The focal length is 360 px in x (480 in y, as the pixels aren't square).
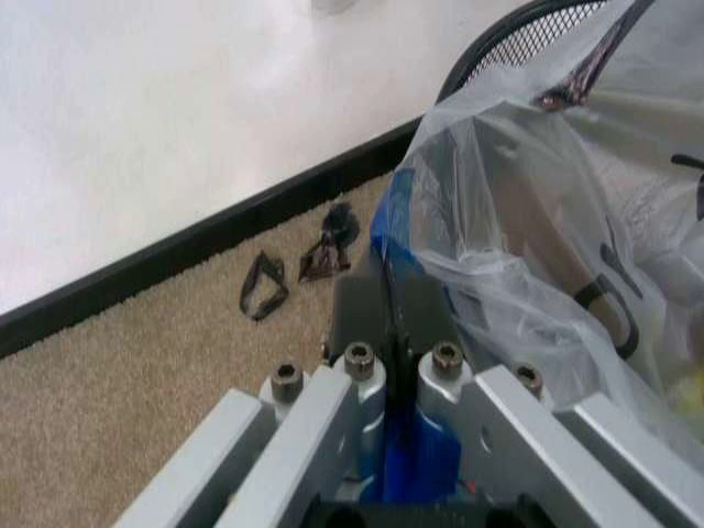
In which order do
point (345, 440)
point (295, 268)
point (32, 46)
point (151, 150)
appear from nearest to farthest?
point (345, 440)
point (32, 46)
point (151, 150)
point (295, 268)

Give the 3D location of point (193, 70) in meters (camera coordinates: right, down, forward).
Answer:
(-0.145, -0.135, 0.329)

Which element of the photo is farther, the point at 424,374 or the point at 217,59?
the point at 217,59

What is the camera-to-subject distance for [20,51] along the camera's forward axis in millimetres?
270

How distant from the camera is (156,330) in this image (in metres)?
0.446

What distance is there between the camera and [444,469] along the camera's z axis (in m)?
0.091

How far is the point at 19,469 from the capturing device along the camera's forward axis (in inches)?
15.68

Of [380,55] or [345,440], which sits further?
[380,55]

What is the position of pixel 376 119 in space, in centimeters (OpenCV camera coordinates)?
(3.4, -13.9, 45.3)

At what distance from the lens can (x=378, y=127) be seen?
0.462 metres

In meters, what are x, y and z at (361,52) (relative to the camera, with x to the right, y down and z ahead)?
(0.012, -0.173, 0.385)

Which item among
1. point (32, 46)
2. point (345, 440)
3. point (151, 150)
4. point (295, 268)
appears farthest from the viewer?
point (295, 268)

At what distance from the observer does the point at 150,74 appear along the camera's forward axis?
31.6 centimetres

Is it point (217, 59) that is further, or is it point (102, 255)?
point (102, 255)

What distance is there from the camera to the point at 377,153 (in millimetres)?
480

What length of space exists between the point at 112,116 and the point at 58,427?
28.5cm

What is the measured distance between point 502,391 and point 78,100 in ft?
1.232

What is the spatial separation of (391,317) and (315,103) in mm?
335

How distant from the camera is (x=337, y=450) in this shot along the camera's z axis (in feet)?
0.246

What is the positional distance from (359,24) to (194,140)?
0.193 metres

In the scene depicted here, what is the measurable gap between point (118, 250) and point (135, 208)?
0.055m

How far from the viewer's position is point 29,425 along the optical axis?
0.415 m

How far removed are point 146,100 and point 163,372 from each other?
0.771ft
